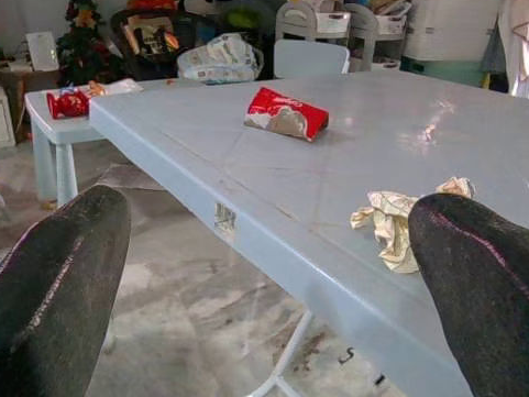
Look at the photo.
the red wrapper at [272, 111] breadth	0.047 metres
camera depth of the red wrapper at [272, 111]	0.577 metres
